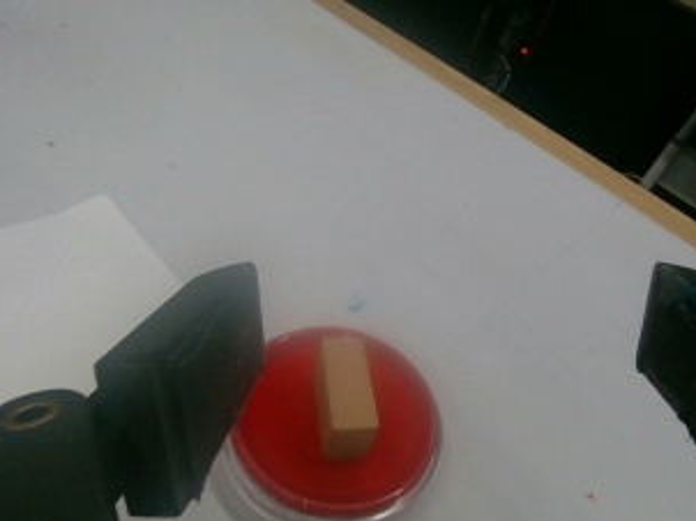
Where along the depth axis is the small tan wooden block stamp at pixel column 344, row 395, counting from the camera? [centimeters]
16.0 cm
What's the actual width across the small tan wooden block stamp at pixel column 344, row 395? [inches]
0.8 in
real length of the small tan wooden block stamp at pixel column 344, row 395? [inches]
1.6 in
